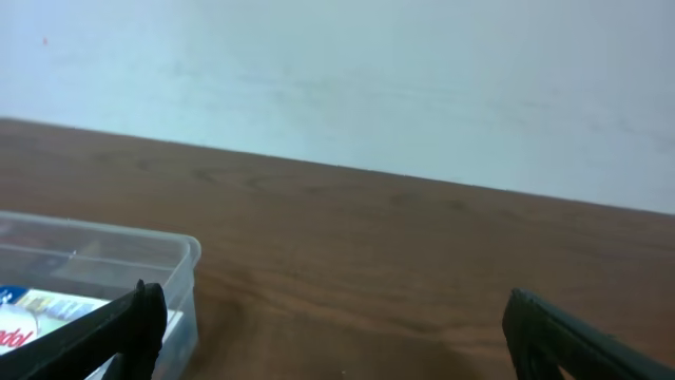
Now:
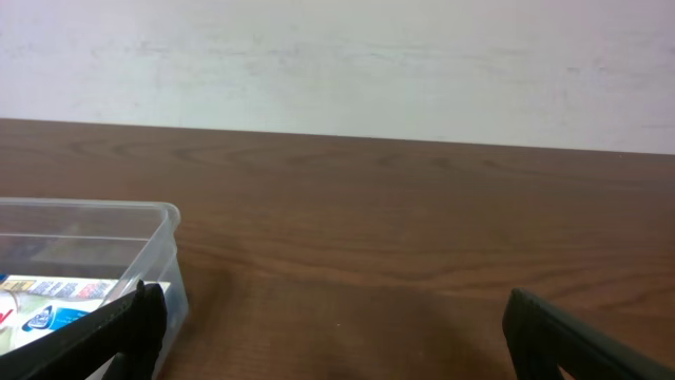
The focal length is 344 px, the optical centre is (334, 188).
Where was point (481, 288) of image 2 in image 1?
[491, 345]
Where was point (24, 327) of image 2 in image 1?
hidden
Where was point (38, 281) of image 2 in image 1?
[56, 298]
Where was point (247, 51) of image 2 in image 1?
[274, 80]
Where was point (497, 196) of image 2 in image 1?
[511, 247]
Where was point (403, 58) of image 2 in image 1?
[425, 100]
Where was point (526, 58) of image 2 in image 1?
[548, 110]
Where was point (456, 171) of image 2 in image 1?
[470, 216]
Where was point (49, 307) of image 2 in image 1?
hidden
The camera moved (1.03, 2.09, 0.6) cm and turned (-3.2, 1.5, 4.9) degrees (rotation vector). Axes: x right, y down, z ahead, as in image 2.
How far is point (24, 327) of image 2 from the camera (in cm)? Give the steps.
Same point in image 1: hidden, so can't triangulate
Depth ≈ 22.3 cm
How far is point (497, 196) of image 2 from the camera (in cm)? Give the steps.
Same point in image 1: (511, 247)
Lens distortion: small
Without the rotation = (511, 247) rotated by (3.2, -1.5, -4.9) degrees = (502, 212)
Disparity in y = 212 - 196 = 16 px
Pixels from centre = 212 - 188 = 24 px
Depth = (focal length · move down - pixels from centre · move ahead) / disparity = (344 · 2.09 - 24 · 0.6) / 16 = (718.96 - 14.4) / 16 = 704.56 / 16 = 44.0 cm
